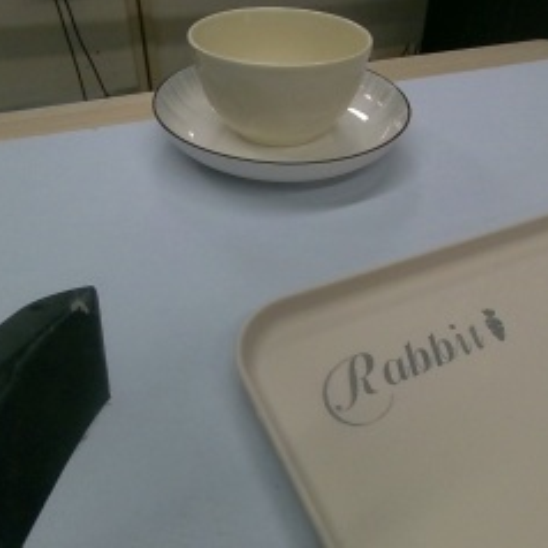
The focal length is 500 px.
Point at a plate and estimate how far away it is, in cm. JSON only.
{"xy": [351, 141], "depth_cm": 35.8}
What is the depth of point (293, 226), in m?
0.293
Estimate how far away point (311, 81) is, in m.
0.294
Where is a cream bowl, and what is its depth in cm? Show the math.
Pixel: (261, 86)
Opposite edges: (199, 75), (362, 75)
Size in the image = 362 - 199 = 163 px
Actual size ~ 10.2 cm
Depth = focal length * actual size / size in the image = 500 * 10.2 / 163 = 31.3 cm
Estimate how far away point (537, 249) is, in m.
0.282
